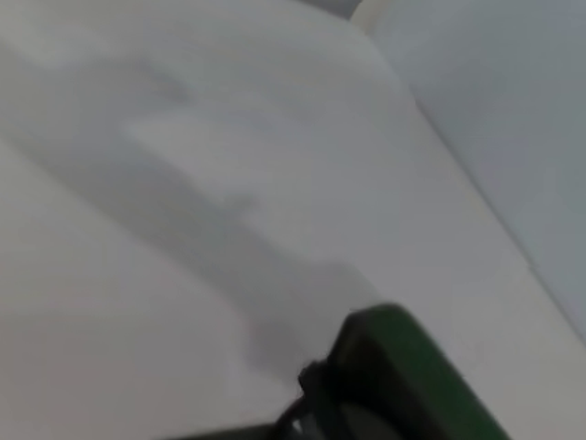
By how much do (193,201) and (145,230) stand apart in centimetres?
4.0

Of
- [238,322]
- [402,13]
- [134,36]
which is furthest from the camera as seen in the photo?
[402,13]

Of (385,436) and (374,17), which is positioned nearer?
(385,436)

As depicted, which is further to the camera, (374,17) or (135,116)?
(374,17)

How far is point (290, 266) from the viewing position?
14.47 inches

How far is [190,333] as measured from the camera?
0.300 m

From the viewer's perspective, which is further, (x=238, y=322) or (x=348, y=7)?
(x=348, y=7)

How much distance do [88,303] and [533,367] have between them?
0.230m

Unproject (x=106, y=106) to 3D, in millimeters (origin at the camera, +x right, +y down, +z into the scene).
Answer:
(-87, -53, 387)

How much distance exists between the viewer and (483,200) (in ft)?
1.727

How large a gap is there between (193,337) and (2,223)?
0.079 metres

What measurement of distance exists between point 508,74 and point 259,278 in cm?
25.5

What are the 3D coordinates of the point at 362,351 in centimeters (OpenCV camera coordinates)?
(2.0, 3.8, 23.8)

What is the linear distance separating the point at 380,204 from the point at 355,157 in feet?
0.135

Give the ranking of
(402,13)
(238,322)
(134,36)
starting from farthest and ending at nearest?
(402,13)
(134,36)
(238,322)

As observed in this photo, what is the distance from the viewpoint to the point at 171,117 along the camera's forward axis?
16.19 inches

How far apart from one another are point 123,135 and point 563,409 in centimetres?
24.0

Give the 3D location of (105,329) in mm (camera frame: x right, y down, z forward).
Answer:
(-64, 37, 279)

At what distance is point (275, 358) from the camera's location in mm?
316

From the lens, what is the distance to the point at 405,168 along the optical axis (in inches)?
20.01

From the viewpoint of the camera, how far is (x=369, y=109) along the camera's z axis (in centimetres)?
54.9

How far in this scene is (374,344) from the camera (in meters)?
0.234

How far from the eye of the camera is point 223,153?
411mm
